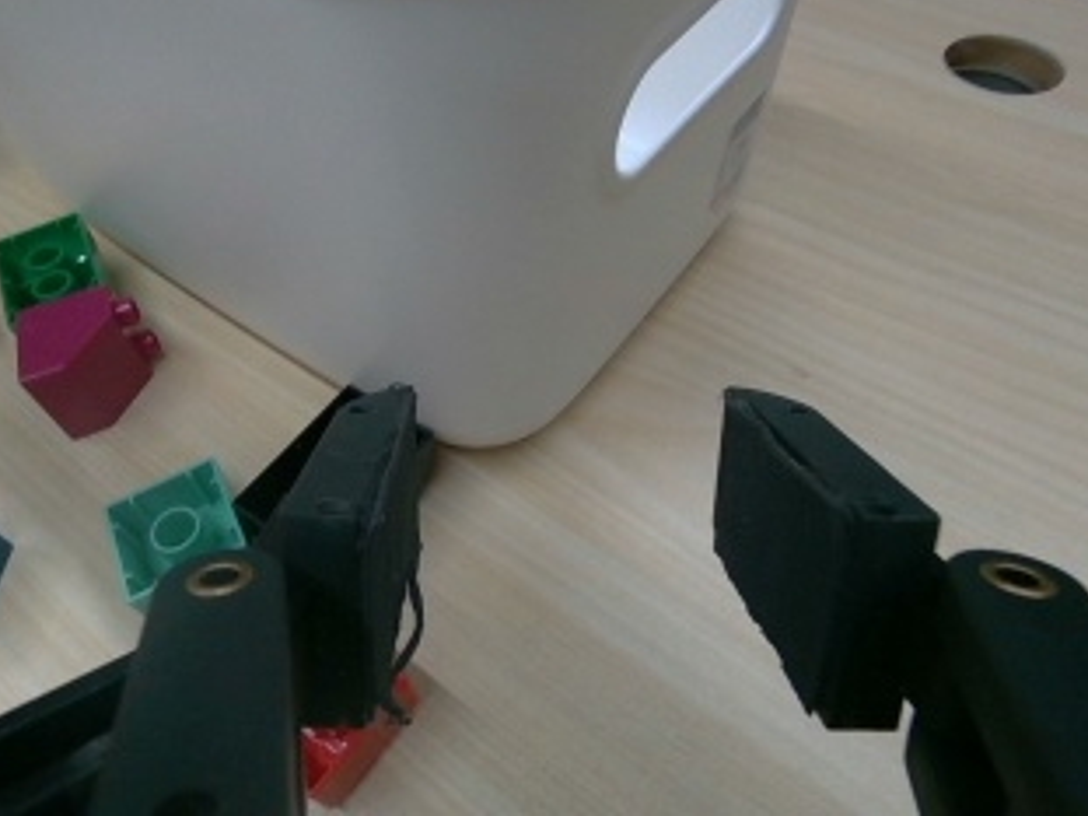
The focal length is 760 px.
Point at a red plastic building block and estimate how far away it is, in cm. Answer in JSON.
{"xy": [89, 351], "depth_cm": 23.1}
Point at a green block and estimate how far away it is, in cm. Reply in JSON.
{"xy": [47, 264], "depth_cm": 27.2}
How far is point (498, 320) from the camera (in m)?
0.173
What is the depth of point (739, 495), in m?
0.092
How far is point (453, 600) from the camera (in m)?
0.207
